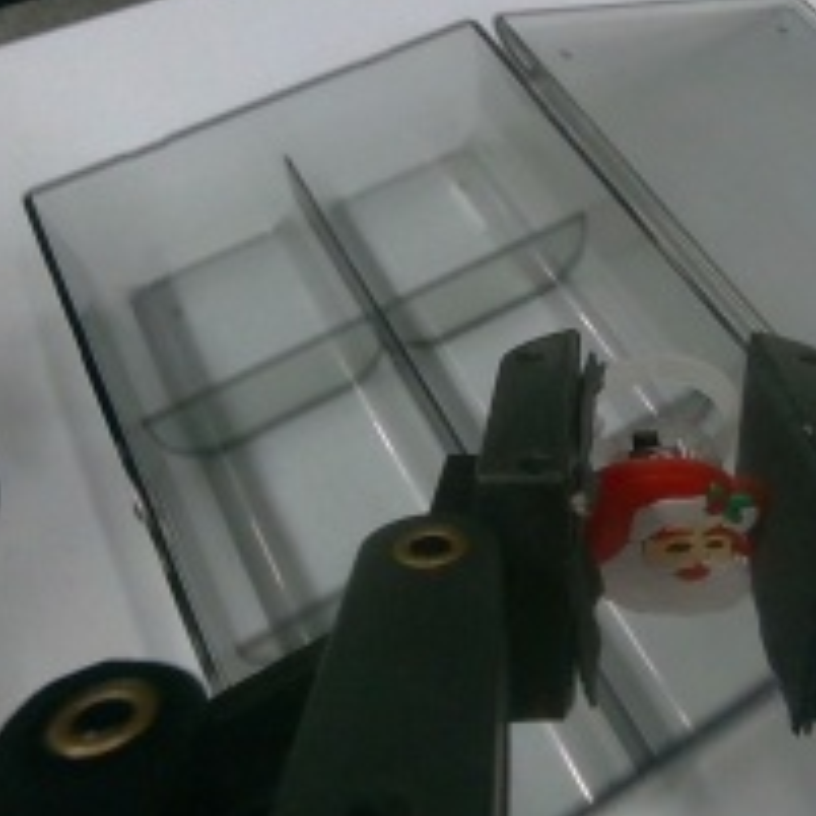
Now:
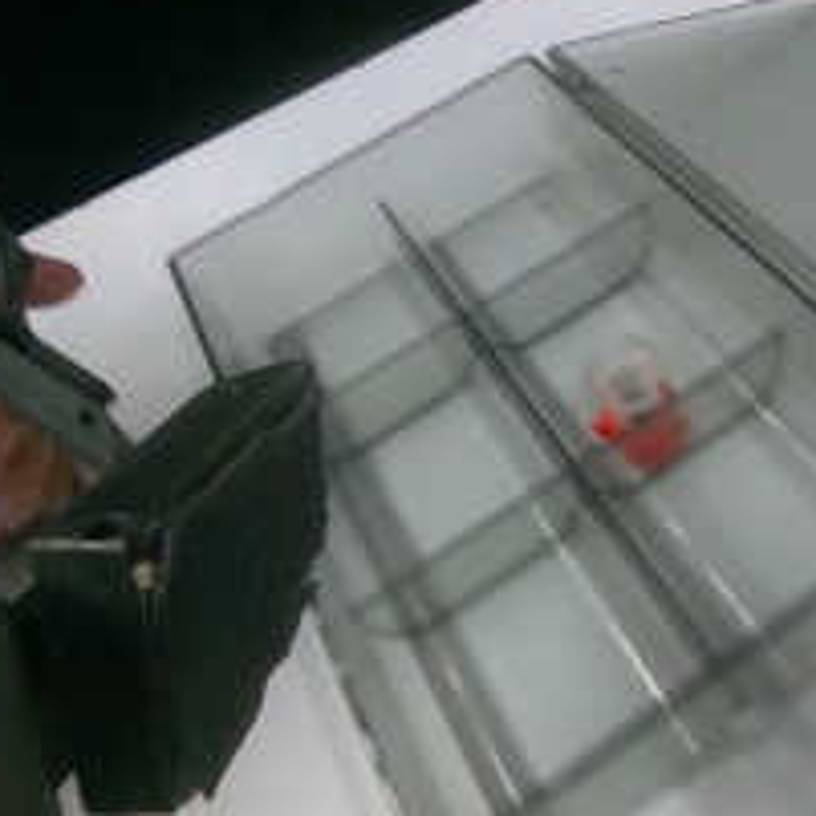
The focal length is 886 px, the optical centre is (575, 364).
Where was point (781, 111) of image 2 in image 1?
[719, 121]
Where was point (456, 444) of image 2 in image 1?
[351, 445]
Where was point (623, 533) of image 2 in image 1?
hidden
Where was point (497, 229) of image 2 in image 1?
[409, 201]
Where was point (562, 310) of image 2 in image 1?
[479, 310]
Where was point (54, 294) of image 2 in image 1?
out of view
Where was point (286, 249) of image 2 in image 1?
[167, 196]
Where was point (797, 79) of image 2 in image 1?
[738, 88]
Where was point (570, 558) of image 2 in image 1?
hidden
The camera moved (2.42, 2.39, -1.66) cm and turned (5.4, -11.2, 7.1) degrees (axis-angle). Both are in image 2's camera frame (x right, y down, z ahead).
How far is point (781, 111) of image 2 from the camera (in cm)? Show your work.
In image 1: (719, 121)
Lens distortion: small
Without the rotation = (719, 121) rotated by (-5.4, 11.2, -7.1) degrees = (872, 172)
Parallax in x = 872 − 781 = 91 px
Pixels from centre = 872 − 575 = 297 px
Depth = (focal length × move right − pixels from centre × move ahead) ÷ parallax = (886 × 2.42 − 297 × (-1.66)) ÷ 91 = (2144.12 − (-493.02)) ÷ 91 = 2637.14 ÷ 91 = 29.0 cm
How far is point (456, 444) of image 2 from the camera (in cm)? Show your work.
In image 1: (351, 445)
Lens distortion: small
Without the rotation = (351, 445) rotated by (-5.4, 11.2, -7.1) degrees = (543, 543)
Parallax in y = 543 − 444 = 99 px
Pixels from centre = 543 − 364 = 179 px
Depth = (focal length × move down − pixels from centre × move ahead) ÷ parallax = (886 × 2.39 − 179 × (-1.66)) ÷ 99 = (2117.54 − (-297.14)) ÷ 99 = 2414.68 ÷ 99 = 24.4 cm
